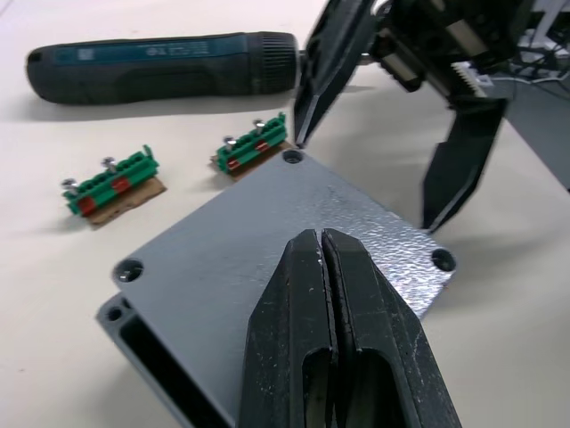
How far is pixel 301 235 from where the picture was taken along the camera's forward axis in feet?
0.322

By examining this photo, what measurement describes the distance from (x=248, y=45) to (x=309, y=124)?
0.115m

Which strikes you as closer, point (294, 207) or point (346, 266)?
point (346, 266)

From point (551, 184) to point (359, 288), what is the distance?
0.207 metres

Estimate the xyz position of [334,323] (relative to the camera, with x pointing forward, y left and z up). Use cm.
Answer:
(6.5, -0.9, -2.0)

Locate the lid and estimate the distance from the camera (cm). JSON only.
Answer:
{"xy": [240, 241], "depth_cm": 10.9}

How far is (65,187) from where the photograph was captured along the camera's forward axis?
162 millimetres

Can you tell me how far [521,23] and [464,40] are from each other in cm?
2.1

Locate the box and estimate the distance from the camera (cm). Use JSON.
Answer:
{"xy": [146, 343], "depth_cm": 10.8}

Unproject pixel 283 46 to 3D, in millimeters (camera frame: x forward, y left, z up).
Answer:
(222, 1, 107)

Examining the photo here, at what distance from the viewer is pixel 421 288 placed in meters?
0.099

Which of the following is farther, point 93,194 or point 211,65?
point 211,65

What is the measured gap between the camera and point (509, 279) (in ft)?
0.534

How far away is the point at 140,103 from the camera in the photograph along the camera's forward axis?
23.6cm

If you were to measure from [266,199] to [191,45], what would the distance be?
0.151 m

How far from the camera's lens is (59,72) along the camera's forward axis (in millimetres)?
211

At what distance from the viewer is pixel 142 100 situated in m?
0.234

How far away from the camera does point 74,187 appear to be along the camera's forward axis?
0.539 ft

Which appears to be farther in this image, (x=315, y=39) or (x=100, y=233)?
(x=100, y=233)
